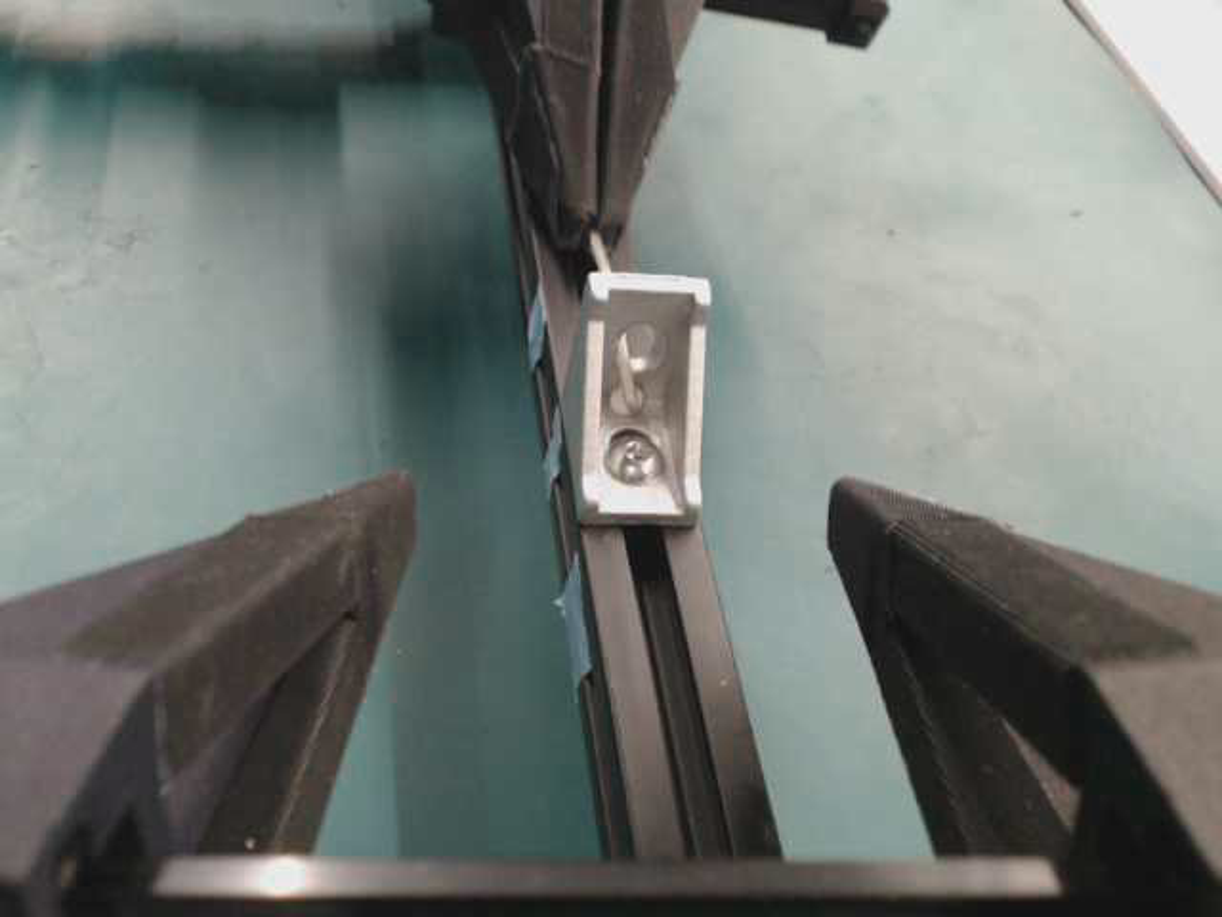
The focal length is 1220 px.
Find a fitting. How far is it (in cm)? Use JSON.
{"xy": [650, 411], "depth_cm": 19.5}
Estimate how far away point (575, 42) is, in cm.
21.1
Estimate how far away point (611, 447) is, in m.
0.191
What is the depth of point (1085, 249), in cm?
31.4
